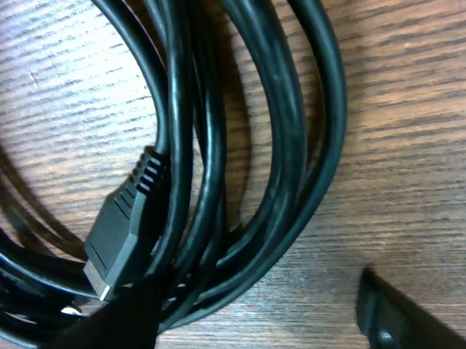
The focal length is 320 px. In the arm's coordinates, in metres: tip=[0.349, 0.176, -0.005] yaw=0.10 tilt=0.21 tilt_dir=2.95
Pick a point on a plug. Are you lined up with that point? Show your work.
Plug: pixel (130, 219)
Where the gripper would land: (269, 272)
Error right in the picture ≈ -0.036 m
Error up in the picture ≈ 0.024 m
Picture right, in the arm's axes = (cos(yaw), sin(yaw)) = (cos(0.10), sin(0.10)) = (0.995, 0.100)
Picture up, in the arm's axes = (-sin(yaw), cos(yaw)) = (-0.100, 0.995)
Move = error right × picture right + error up × picture up = -0.036 × (0.995, 0.100) + 0.024 × (-0.100, 0.995) = (-0.038, 0.020) m
Goal = tip + move = (0.349, 0.176) + (-0.038, 0.020) = (0.311, 0.196) m
Length of the move = √((-0.038)² + 0.020²) = 0.043 m
Lined up (within 0.02 m)? 0.043 ≥ 0.02, so no
